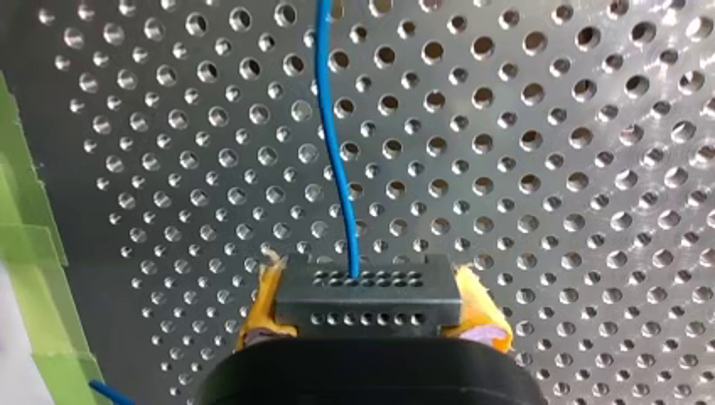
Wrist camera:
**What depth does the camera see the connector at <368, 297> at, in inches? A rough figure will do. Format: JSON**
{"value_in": 4}

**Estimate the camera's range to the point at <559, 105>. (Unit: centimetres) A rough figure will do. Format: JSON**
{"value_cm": 21}

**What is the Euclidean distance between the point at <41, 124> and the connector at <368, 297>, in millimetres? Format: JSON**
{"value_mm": 224}

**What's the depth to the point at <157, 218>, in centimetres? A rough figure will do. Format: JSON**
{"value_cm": 27}

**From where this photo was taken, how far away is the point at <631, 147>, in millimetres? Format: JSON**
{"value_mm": 217}

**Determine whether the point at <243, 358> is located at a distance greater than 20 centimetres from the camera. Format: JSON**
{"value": false}

